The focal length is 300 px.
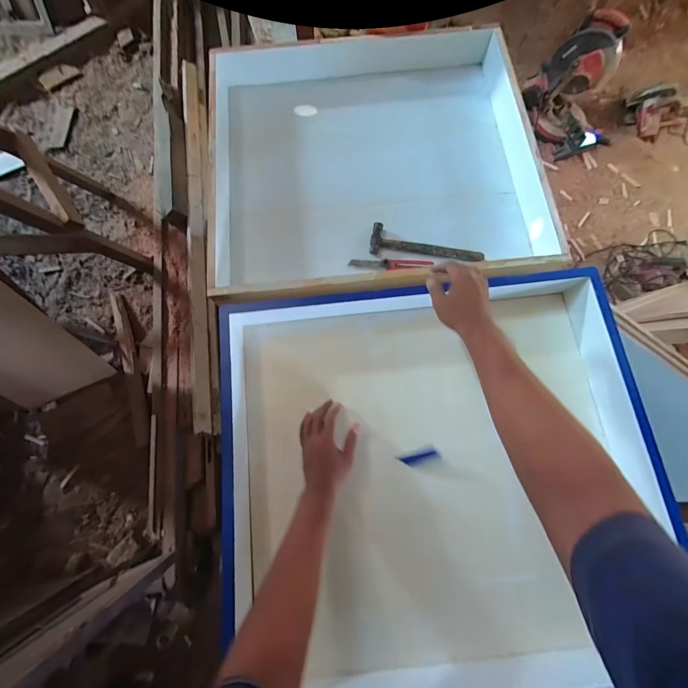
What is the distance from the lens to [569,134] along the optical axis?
1735mm

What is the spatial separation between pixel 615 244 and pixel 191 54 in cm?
271.1

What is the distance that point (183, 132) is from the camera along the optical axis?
153.1 centimetres

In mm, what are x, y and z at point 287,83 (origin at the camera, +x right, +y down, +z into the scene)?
(-168, -775, 895)

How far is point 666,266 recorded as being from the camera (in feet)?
4.967

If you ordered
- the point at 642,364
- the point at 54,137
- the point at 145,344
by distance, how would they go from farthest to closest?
1. the point at 54,137
2. the point at 145,344
3. the point at 642,364

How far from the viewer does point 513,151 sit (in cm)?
75.8

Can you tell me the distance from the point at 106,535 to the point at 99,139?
2.128 meters

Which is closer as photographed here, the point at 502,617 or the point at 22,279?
the point at 502,617

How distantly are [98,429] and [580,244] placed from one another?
8.468 feet

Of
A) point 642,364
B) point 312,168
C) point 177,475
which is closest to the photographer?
point 312,168

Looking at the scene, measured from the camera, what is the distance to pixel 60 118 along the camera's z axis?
1.825 metres

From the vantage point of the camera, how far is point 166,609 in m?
1.204

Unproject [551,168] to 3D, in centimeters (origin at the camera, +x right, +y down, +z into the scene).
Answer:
(121.6, -103.0, 177.0)

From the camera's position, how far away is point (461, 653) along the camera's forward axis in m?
0.545

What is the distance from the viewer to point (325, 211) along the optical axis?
0.787 m

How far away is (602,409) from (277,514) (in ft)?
2.270

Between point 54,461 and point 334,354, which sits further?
point 54,461

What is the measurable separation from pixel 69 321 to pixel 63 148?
1105 mm

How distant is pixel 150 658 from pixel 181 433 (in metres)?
0.862

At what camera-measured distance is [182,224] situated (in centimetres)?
143.2

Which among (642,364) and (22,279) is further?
(22,279)

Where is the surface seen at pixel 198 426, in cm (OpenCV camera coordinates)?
(-59.4, 33.4, 122.8)
